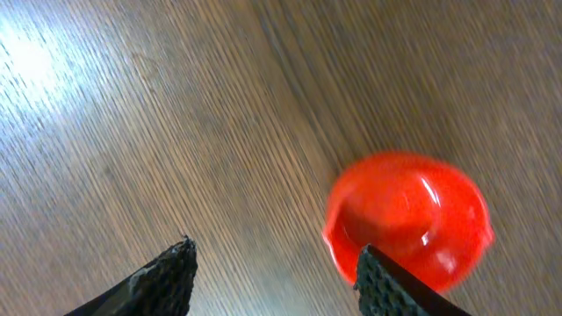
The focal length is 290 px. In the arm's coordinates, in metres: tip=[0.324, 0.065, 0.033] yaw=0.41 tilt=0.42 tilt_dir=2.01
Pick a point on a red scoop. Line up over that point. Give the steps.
Red scoop: at (407, 204)
Where the gripper would land: (280, 225)
Error right in the picture ≈ 0.060 m
Error up in the picture ≈ 0.011 m
Picture right, in the arm's axes = (cos(yaw), sin(yaw)) = (cos(0.41), sin(0.41)) = (0.917, 0.399)
Picture up, in the arm's axes = (-sin(yaw), cos(yaw)) = (-0.399, 0.917)
Move = error right · picture right + error up · picture up = 0.060 · (0.917, 0.399) + 0.011 · (-0.399, 0.917) = (0.051, 0.034) m
New position = tip + move = (0.324, 0.065) + (0.051, 0.034) = (0.375, 0.099) m
Length of the move = √(0.051² + 0.034²) = 0.061 m
Already lined up (within 0.02 m)? 0.061 ≥ 0.02, so no
